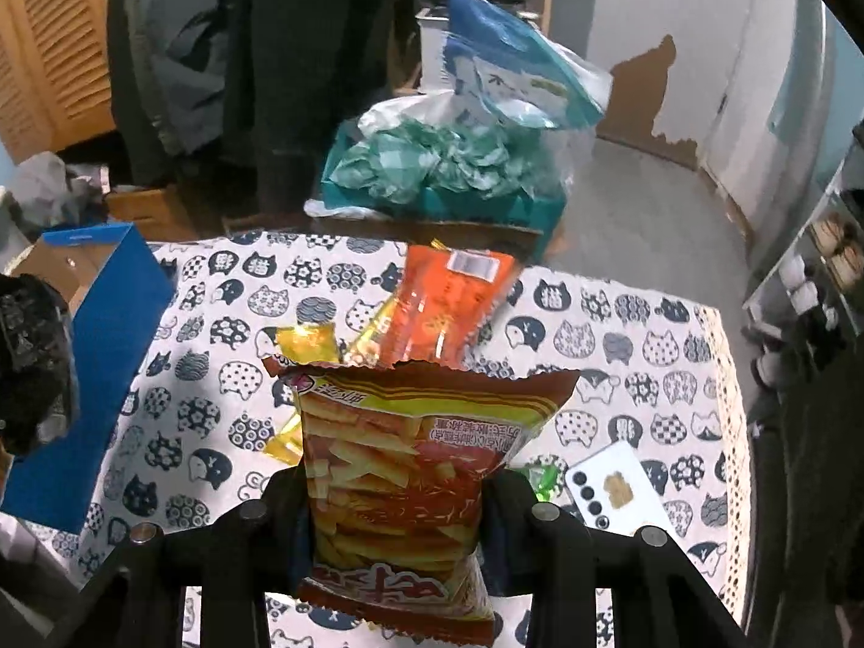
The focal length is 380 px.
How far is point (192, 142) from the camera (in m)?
0.547
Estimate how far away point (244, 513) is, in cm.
7.3
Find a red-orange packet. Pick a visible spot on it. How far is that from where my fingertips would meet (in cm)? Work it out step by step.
Where the fingertips would meet: pixel (402, 450), depth ≈ 12.9 cm
Red-orange packet: pixel (450, 291), depth ≈ 24.2 cm
Ahead = object depth - fingertip depth = 24.2 - 12.9 = 11.3 cm
Right of the fingertips ≈ 3.2 cm
Down from the fingertips ≈ -7.2 cm
Total distance = √(ahead² + right² + down²) = √(11.3² + 3.2² + (-7.2)²) = 13.8 cm
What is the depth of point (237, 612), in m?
0.047
